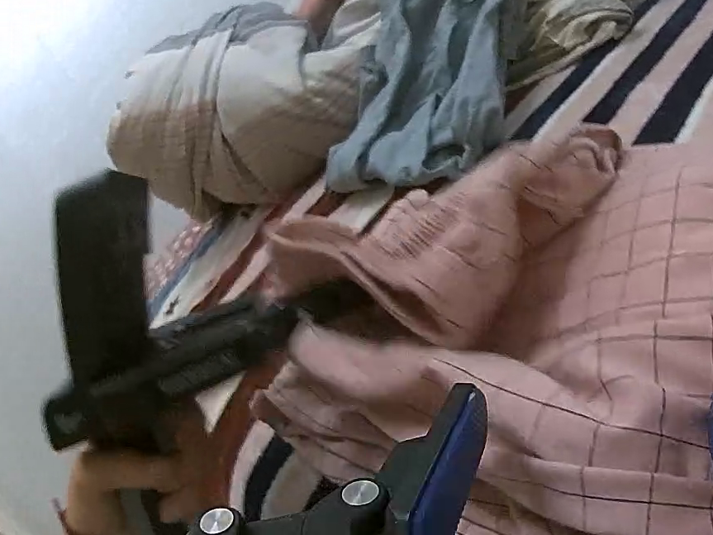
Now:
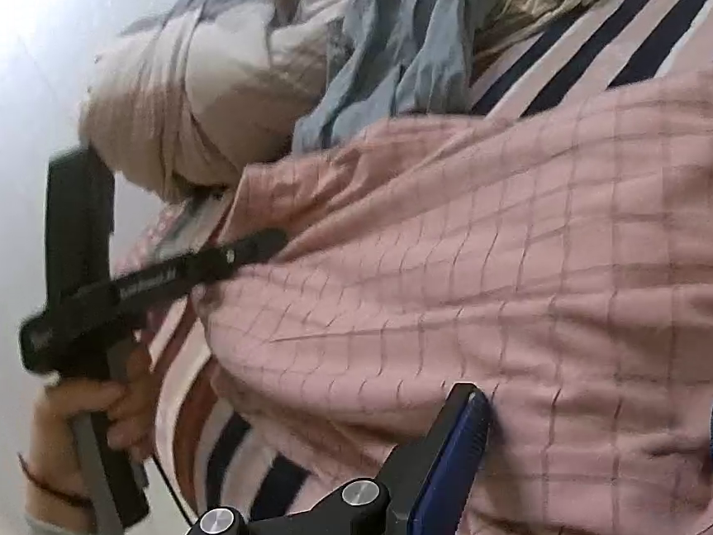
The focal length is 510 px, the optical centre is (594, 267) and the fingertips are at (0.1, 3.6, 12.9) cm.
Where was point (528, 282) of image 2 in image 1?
[575, 319]
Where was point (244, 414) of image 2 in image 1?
[286, 438]
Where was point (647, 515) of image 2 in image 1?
[682, 533]
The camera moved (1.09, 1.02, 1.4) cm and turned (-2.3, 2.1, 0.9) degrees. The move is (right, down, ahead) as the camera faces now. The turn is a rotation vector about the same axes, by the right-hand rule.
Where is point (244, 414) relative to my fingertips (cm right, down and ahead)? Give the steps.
Match in image 1: (286, 438)
Lens distortion: too large to triangulate
Depth by eye ≈ 23.4 cm
Right of the camera ≈ -20.2 cm
Down from the camera ≈ 8.5 cm
From the fingertips = (right, down, depth) - fingertips = (-20.2, 8.5, 23.4) - (0.1, 3.6, 12.9) = (-20.3, 4.9, 10.5) cm
Is that point where the fingertips would close? no
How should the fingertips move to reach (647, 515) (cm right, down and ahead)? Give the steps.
Match in image 1: (682, 533)
Lens distortion: too large to triangulate
Depth by eye ≈ 11.0 cm
Right of the camera ≈ 1.3 cm
Down from the camera ≈ 5.9 cm
From the fingertips = (right, down, depth) - fingertips = (1.3, 5.9, 11.0) - (0.1, 3.6, 12.9) = (1.2, 2.3, -1.9) cm
Is that point where the fingertips would close? maybe
